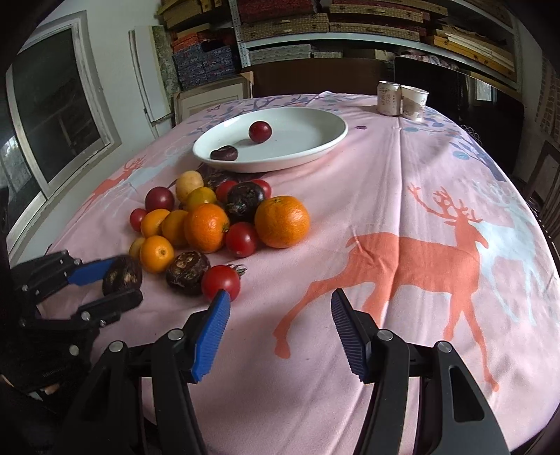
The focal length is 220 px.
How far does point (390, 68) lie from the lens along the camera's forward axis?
81.2 centimetres

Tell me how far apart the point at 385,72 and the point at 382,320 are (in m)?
1.332

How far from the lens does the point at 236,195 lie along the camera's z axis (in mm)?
198

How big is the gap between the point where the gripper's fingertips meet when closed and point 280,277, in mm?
37

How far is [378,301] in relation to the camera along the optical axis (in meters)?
0.138

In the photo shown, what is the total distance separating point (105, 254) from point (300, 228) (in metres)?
0.257

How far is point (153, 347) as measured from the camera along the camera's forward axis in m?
0.063

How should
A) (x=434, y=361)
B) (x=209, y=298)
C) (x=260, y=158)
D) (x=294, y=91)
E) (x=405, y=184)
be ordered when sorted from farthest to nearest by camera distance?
1. (x=294, y=91)
2. (x=260, y=158)
3. (x=405, y=184)
4. (x=209, y=298)
5. (x=434, y=361)

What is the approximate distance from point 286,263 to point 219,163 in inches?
6.33

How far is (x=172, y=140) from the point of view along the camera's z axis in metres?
0.475

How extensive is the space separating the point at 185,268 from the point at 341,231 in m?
0.139

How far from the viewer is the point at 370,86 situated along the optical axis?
0.934m

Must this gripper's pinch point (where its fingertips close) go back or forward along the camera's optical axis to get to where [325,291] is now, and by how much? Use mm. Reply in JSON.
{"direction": "forward", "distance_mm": 21}

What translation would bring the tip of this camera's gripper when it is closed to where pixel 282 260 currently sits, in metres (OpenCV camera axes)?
(0.000, -0.019, 0.049)

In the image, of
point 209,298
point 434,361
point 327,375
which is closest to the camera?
point 434,361

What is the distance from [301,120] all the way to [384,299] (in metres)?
0.376

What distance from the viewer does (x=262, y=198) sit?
200 mm

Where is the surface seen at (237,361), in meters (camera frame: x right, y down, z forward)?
(-0.028, 0.077, 0.118)

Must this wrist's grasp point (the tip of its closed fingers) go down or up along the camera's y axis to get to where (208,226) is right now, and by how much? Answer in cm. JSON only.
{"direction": "up", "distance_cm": 4.7}

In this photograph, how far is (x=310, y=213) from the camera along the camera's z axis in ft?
0.712

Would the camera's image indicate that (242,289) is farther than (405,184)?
No

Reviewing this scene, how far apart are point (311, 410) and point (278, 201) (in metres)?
0.152

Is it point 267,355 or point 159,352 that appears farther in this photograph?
point 267,355

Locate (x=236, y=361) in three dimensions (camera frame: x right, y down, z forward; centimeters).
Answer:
(-2.8, 7.7, 11.8)

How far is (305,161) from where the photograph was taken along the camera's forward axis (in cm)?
25.9

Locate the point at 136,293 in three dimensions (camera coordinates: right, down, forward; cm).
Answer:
(-10.7, 4.0, 12.9)

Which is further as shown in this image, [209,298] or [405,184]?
[405,184]
